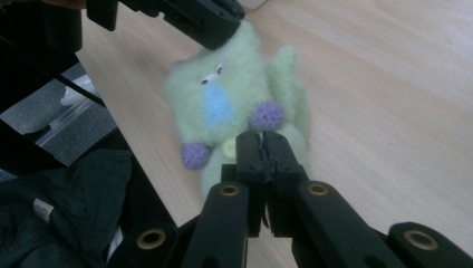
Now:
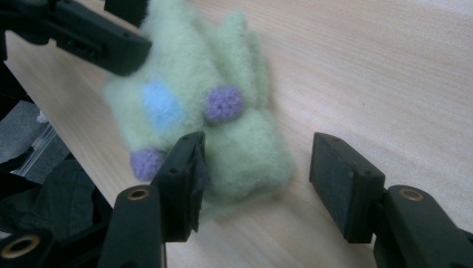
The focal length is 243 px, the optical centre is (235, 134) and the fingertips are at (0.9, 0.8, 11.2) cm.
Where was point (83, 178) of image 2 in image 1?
[119, 167]
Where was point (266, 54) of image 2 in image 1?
[303, 87]
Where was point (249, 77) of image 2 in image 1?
[290, 100]
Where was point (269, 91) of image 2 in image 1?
[305, 114]
